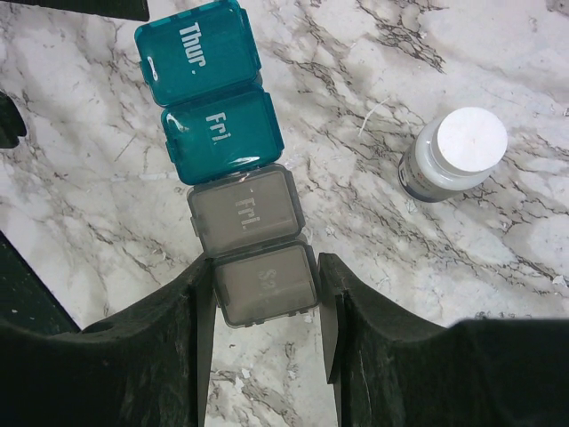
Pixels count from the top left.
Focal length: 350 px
Which is closest to the camera between the pill organizer at <268, 284> and the white cap? Answer: The pill organizer
Distance between the white cap at <468, 146> and the pill organizer at <268, 284> please
Round it. Answer: 6 inches
